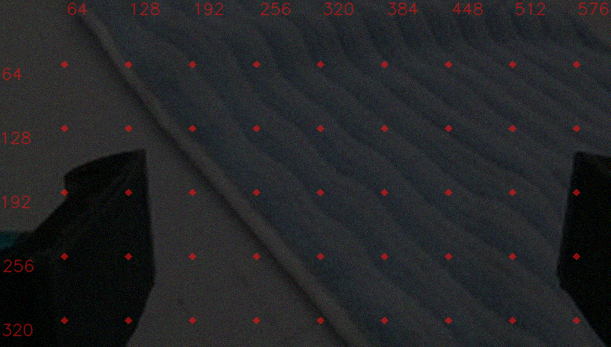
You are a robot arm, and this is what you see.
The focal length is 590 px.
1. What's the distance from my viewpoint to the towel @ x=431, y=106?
26.4 centimeters.
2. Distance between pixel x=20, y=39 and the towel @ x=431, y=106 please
18.0 centimeters.
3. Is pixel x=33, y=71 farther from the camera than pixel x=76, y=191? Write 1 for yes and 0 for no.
1
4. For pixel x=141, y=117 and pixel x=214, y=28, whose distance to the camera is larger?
Pixel x=214, y=28.
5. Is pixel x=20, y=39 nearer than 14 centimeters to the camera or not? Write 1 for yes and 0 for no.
0
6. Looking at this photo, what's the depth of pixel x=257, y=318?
16.8 centimeters.
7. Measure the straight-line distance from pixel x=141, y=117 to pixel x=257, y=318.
9.6 centimeters.
